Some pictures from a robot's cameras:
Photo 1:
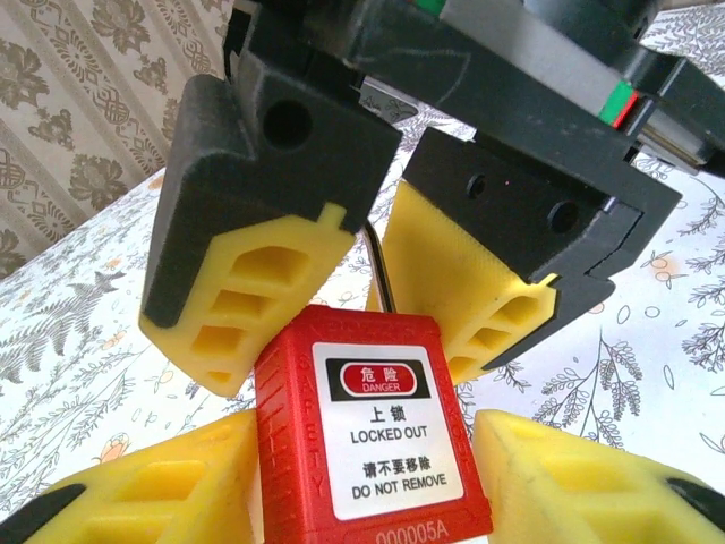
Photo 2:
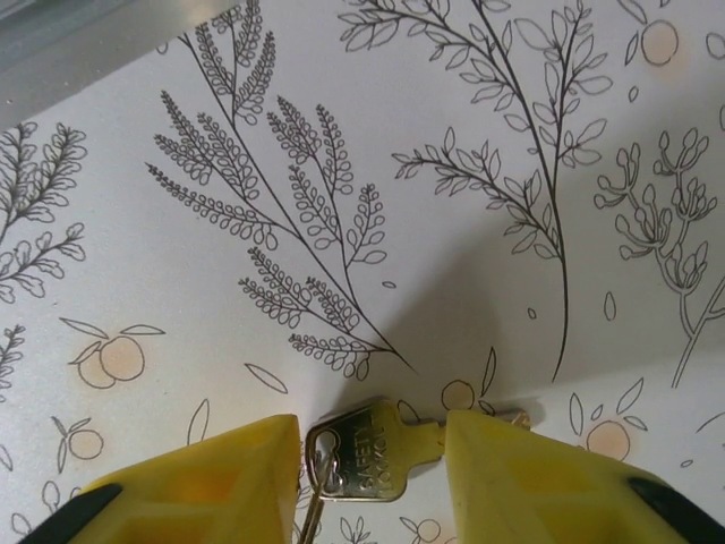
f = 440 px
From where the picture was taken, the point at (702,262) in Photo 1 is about 202 millimeters away.
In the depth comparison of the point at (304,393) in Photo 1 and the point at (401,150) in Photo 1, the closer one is the point at (304,393) in Photo 1.
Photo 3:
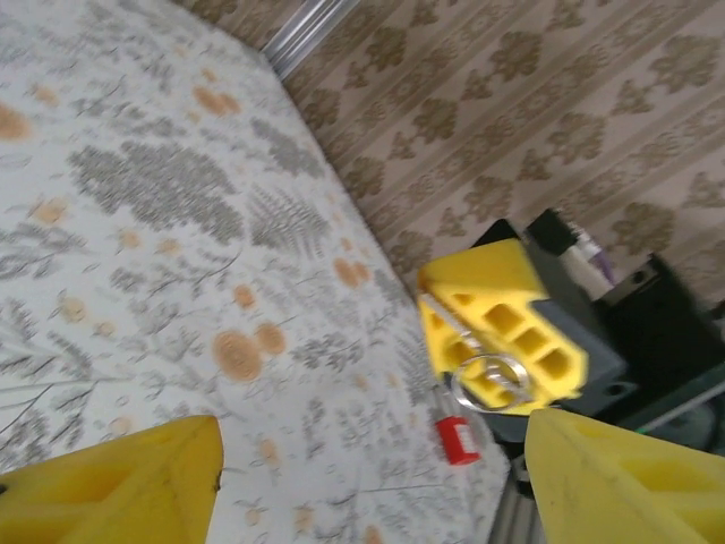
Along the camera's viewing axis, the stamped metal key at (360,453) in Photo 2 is 97 millimeters out.
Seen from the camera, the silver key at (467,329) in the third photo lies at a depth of 148 millimeters.
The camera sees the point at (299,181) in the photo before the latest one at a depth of 90 millimeters.
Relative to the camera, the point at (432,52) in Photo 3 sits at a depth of 641 millimeters.
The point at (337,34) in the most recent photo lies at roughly 707 millimeters from the camera.
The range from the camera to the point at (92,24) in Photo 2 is 82 millimeters.
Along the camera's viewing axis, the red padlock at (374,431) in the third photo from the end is 81 millimeters out.
